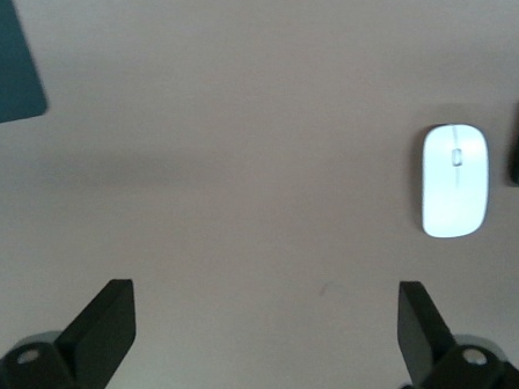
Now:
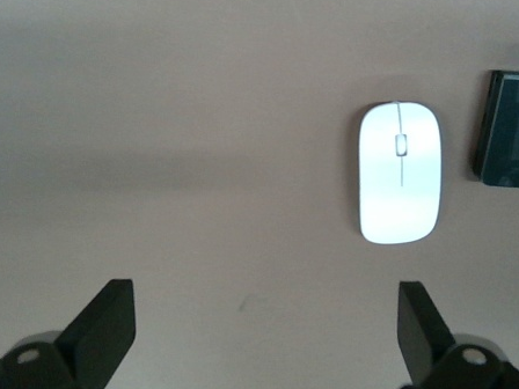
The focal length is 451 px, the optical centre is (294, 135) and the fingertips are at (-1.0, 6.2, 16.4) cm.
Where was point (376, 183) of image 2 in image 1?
[437, 187]
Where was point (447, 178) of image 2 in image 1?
[492, 185]
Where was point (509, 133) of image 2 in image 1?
out of view
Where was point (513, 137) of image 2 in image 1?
out of view
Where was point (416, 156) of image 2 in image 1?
[468, 166]
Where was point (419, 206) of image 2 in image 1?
[469, 207]
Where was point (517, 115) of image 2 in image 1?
out of view
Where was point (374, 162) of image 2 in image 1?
[436, 171]
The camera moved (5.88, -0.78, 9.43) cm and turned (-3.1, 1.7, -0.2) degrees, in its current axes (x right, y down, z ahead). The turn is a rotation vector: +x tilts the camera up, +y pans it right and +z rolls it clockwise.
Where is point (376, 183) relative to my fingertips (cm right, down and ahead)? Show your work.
Match in image 1: (437, 187)
Lens distortion: small
Without the rotation = (437, 187) rotated by (3.1, -1.7, 0.2) degrees = (422, 163)
Disparity in x = 422 − 376 = 46 px
Pixels from centre = 422 − 294 = 128 px
Depth = (focal length × move right − pixels from centre × move ahead) ÷ disparity = (451 × 5.88 − 128 × 9.43) ÷ 46 = (2651.88 − 1207.04) ÷ 46 = 1444.84 ÷ 46 = 31.4 cm
Right of the camera = (x − centre x) × depth ÷ focal length = (376 − 294) × 31.4 ÷ 451 = 5.7 cm
Down from the camera = (y − centre y) × depth ÷ focal length = (183 − 135) × 31.4 ÷ 451 = 3.3 cm
From the fingertips = (right, down, depth) − fingertips = (5.7, 3.3, 31.4) − (-1.0, 6.2, 16.4) = (6.7, -2.9, 15.0) cm
Would the fingertips close on that exact spot? no
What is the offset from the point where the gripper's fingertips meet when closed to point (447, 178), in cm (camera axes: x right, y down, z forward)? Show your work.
Match in image 1: (492, 185)
Lens distortion: small
Without the rotation = (492, 185) rotated by (3.1, -1.7, 0.2) degrees = (475, 161)
Disparity in x = 475 − 447 = 28 px
Pixels from centre = 475 − 294 = 181 px
Depth = (focal length × move right − pixels from centre × move ahead) ÷ disparity = (451 × 5.88 − 181 × 9.43) ÷ 28 = (2651.88 − 1706.83) ÷ 28 = 945.05 ÷ 28 = 33.8 cm
Right of the camera = (x − centre x) × depth ÷ focal length = (447 − 294) × 33.8 ÷ 451 = 11.5 cm
Down from the camera = (y − centre y) × depth ÷ focal length = (178 − 135) × 33.8 ÷ 451 = 3.2 cm
From the fingertips = (right, down, depth) − fingertips = (11.5, 3.2, 33.8) − (-1.0, 6.2, 16.4) = (12.5, -3.0, 17.4) cm
Would the fingertips close on that exact spot? no
